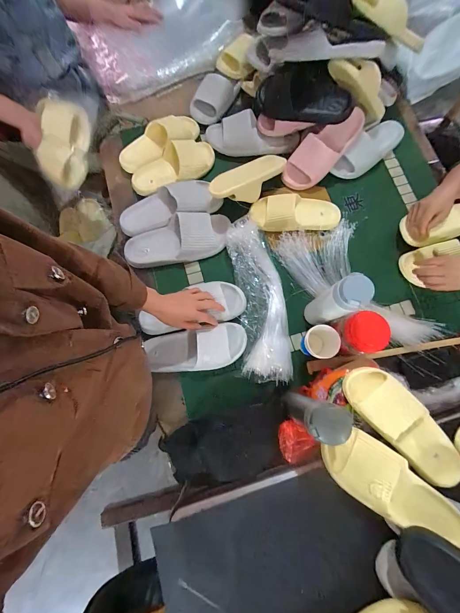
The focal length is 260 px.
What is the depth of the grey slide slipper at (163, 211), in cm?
66.8
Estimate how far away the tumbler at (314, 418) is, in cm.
48.7
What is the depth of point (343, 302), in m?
0.519
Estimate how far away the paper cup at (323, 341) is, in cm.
59.8
